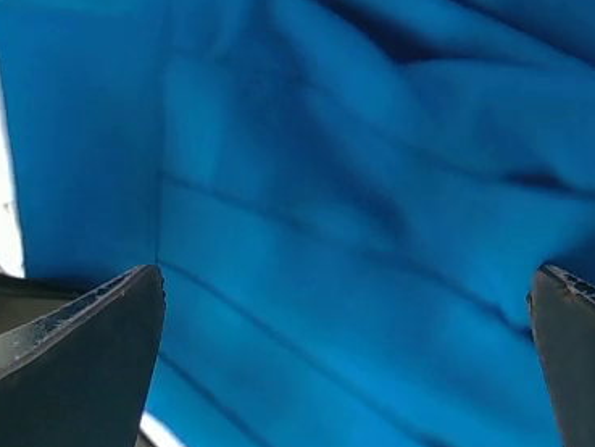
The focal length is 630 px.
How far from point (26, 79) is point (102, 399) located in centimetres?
10.8

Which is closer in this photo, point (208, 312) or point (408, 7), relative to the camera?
point (408, 7)

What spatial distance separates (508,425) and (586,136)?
88 millimetres

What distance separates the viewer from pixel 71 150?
20.0 cm

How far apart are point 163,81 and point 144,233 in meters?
0.06

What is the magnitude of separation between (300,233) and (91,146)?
2.78 inches

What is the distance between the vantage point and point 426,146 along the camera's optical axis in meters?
0.16

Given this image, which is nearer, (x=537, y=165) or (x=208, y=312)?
(x=537, y=165)

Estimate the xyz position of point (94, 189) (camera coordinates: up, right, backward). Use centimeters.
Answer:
(1.1, -6.6, -21.0)

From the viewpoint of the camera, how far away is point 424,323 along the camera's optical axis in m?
0.18

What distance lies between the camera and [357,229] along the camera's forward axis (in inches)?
7.22

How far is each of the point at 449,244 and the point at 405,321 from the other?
1.14 inches

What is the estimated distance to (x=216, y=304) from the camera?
8.83 inches

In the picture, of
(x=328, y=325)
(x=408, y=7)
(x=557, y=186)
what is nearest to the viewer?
(x=557, y=186)

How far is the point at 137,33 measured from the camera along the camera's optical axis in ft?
0.61

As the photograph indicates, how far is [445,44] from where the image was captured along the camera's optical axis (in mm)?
163

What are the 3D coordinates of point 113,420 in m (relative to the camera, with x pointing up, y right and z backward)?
(-0.037, -0.034, -0.121)

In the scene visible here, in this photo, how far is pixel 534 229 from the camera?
0.15m

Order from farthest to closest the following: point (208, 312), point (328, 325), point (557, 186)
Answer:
point (208, 312), point (328, 325), point (557, 186)

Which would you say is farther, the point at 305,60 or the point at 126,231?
the point at 126,231

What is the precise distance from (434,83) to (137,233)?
118mm

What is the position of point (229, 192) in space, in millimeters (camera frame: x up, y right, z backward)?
(10, -21, -200)

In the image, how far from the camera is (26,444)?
9.1cm
